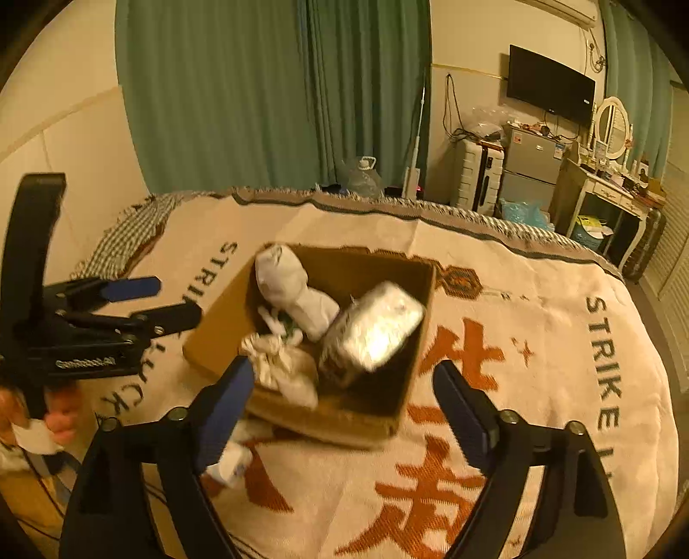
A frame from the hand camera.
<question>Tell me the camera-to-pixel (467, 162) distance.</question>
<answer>1.358 m</answer>
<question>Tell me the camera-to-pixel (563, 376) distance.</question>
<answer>0.258 m</answer>
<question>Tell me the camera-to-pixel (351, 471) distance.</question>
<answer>0.223 m</answer>
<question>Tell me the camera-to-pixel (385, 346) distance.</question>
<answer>0.208 m</answer>
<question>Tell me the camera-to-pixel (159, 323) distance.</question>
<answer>0.130 m</answer>
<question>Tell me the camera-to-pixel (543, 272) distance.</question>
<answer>0.390 m</answer>
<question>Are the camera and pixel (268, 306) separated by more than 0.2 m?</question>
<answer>yes</answer>
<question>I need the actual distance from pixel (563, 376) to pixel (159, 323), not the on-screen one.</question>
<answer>0.444 m</answer>
